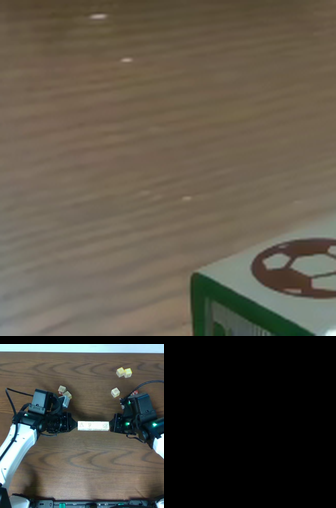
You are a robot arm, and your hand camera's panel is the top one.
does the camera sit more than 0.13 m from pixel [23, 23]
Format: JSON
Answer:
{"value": true}
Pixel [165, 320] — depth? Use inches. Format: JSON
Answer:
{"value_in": 10.3}
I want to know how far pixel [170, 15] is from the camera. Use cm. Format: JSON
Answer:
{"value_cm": 24.6}
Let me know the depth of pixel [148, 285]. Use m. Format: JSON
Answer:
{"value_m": 0.255}
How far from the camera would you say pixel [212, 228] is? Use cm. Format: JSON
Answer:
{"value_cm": 26.8}
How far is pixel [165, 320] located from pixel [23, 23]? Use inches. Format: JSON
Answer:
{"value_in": 4.8}
